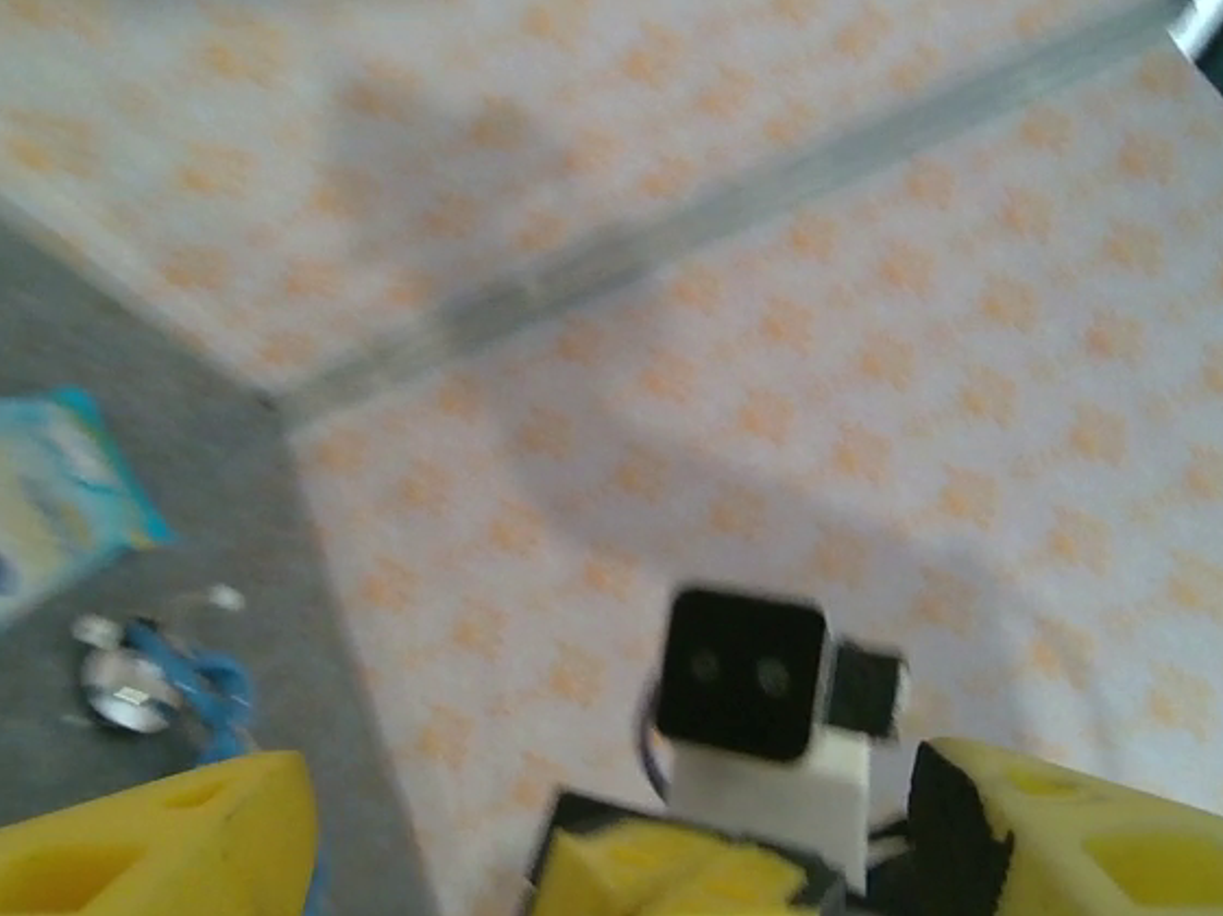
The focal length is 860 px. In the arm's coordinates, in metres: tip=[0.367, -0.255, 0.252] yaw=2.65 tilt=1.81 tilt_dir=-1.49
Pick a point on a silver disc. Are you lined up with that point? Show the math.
Silver disc: pixel (125, 690)
Spot straight below the gripper: left of the picture
Offset right in the picture ≈ -0.081 m (as if seen from straight overhead; perspective puts the point's pixel right of the landing spot)
Offset up in the picture ≈ 0.293 m
Picture right, in the arm's axes = (cos(yaw), sin(yaw)) = (cos(2.65), sin(2.65)) = (-0.882, 0.472)
Picture up, in the arm's axes = (-sin(yaw), cos(yaw)) = (-0.472, -0.882)
Move = offset right * picture right + offset up * picture up = -0.081 * (-0.882, 0.472) + 0.293 * (-0.472, -0.882) = (-0.067, -0.297) m
New position = tip + move = (0.367, -0.255) + (-0.067, -0.297) = (0.300, -0.552) m
Distance to move = sqrt((-0.067)^2 + (-0.297)^2) = 0.304 m
Lined up (within 0.02 m)? 0.304 >= 0.02, so no
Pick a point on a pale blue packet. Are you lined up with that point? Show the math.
Pale blue packet: pixel (22, 507)
Spot straight below the gripper: left of the picture
Offset right in the picture ≈ -0.168 m (as if seen from straight overhead; perspective puts the point's pixel right of the landing spot)
Offset up in the picture ≈ 0.261 m
Picture right, in the arm's axes = (cos(yaw), sin(yaw)) = (cos(2.65), sin(2.65)) = (-0.882, 0.472)
Picture up, in the arm's axes = (-sin(yaw), cos(yaw)) = (-0.472, -0.882)
Move = offset right * picture right + offset up * picture up = -0.168 * (-0.882, 0.472) + 0.261 * (-0.472, -0.882) = (0.025, -0.309) m
New position = tip + move = (0.367, -0.255) + (0.025, -0.309) = (0.392, -0.564) m
Distance to move = sqrt(0.025^2 + (-0.309)^2) = 0.310 m
Lined up (within 0.02 m)? 0.310 >= 0.02, so no
